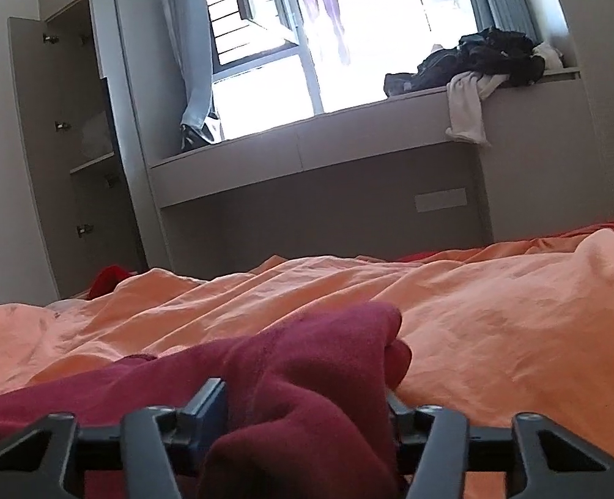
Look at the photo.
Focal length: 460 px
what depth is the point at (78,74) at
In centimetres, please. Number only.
222.8
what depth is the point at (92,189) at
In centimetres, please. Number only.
227.6
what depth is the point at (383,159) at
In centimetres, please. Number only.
219.9
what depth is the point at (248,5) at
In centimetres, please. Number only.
179.5
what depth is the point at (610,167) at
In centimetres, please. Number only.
142.0
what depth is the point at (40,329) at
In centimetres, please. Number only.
81.7
